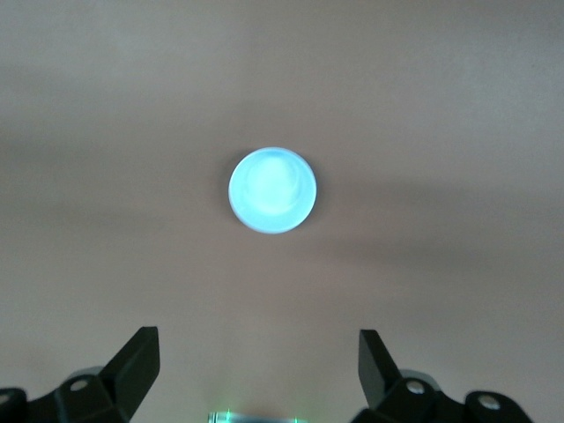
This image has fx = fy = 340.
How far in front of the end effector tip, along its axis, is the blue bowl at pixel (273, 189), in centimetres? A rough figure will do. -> Approximately 36 cm
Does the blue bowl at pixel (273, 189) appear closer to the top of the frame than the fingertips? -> Yes
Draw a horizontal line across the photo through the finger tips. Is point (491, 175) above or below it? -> Above
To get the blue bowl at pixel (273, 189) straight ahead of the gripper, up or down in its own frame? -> Up
